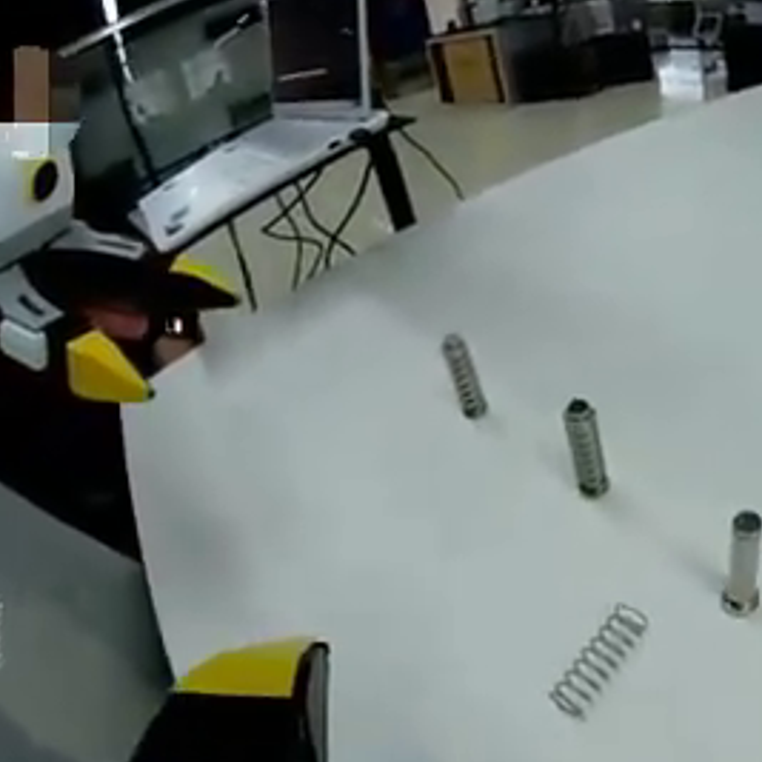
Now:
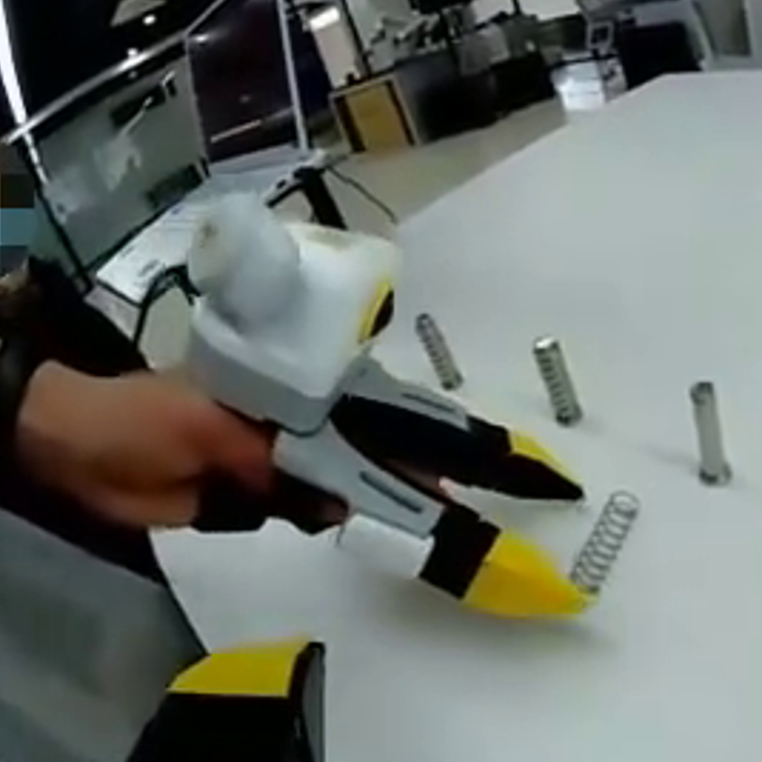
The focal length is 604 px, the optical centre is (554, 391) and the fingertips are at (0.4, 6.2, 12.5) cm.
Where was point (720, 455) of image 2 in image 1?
[751, 584]
